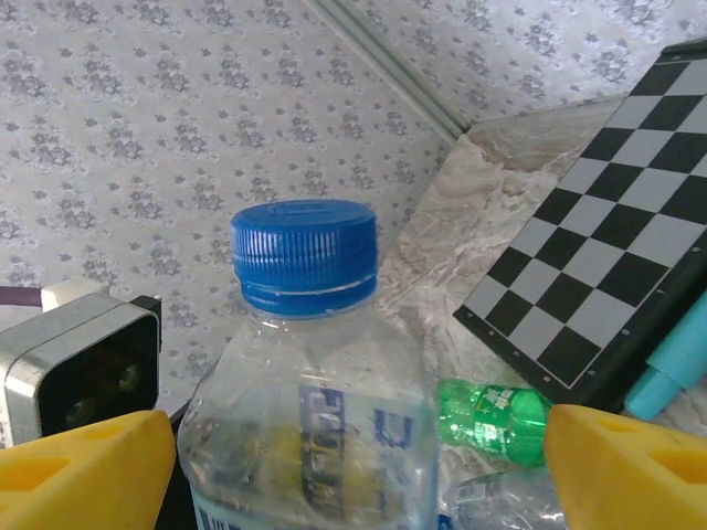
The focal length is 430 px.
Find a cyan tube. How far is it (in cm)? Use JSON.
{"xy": [674, 363], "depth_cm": 29.9}
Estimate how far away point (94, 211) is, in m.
0.58
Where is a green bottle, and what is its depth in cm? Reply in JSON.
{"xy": [491, 420], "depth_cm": 35.0}
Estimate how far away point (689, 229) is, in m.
0.33
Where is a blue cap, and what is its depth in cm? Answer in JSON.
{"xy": [303, 257], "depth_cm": 8.8}
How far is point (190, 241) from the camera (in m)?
0.64
